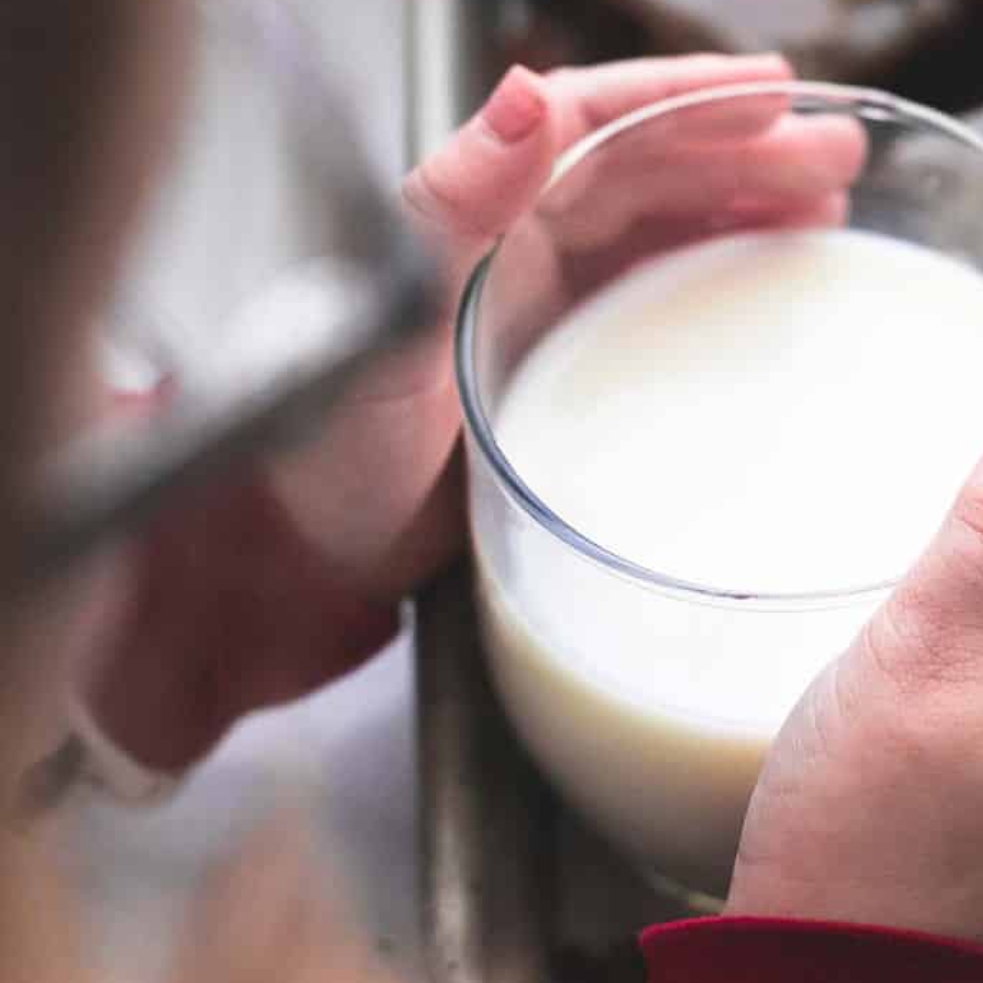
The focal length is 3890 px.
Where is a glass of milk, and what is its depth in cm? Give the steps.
Location: (736, 425)
Endpoints: (551, 781), (907, 106)
Apparent span = sqrt((907 - 551)^2 + (781 - 106)^2) = 763 px
True span ≈ 9.6 cm
Distance = focal length * true span / apparent span = 3890 * 9.6 / 763 = 48.9 cm
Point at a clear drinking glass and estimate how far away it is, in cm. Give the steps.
Location: (620, 619)
Endpoints: (574, 804), (845, 92)
Apparent span = sqrt((845 - 574)^2 + (804 - 92)^2) = 762 px
True span ≈ 9.5 cm
Distance = focal length * true span / apparent span = 3890 * 9.5 / 762 = 48.5 cm
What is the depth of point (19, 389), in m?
0.348
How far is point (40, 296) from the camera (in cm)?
34.7
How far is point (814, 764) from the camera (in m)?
0.454
